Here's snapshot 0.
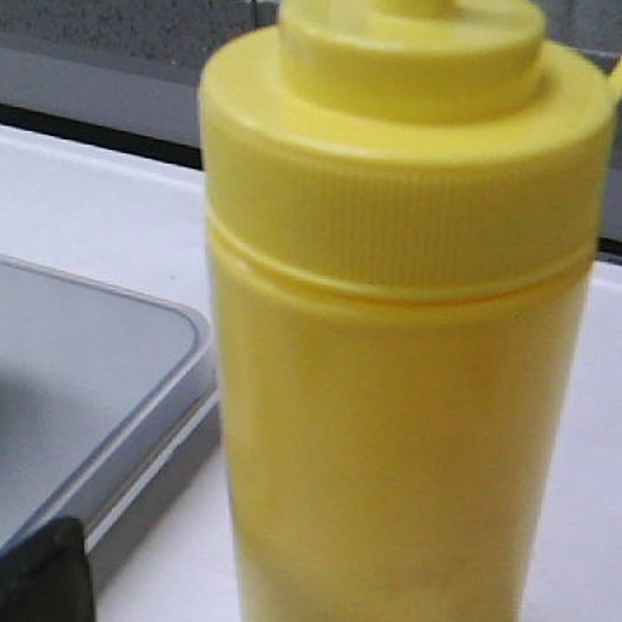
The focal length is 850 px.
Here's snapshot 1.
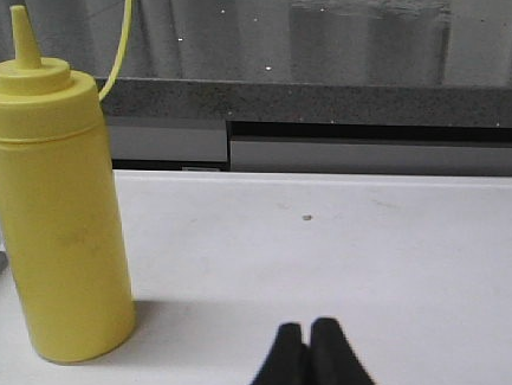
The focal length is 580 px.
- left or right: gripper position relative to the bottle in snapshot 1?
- Right
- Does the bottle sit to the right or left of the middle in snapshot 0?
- Right
